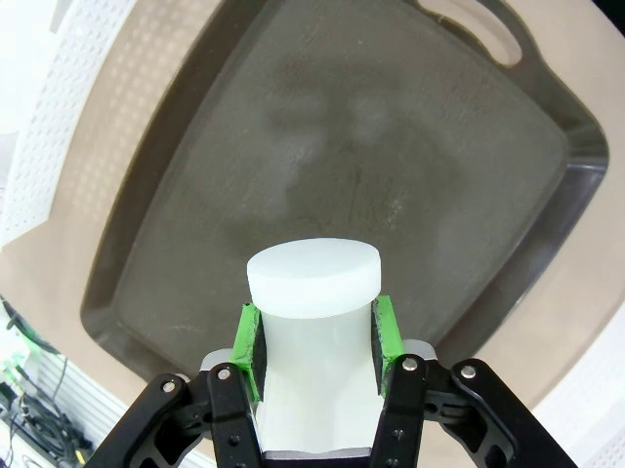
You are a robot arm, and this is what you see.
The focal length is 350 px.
The z-distance from the camera to the tray seen at <390, 146> is 0.225 m.
Point <508, 36> sits 0.178 m from the camera.
The distance between the lens and point <163, 186> is 0.247 m.
Looking through the camera, point <507, 396> is about 0.081 m away.
From the viewpoint of this photo, point <309, 336> is 0.122 m away.
Between point <309, 336> and the tray seen at <390, 146>, the distance is 0.151 m.
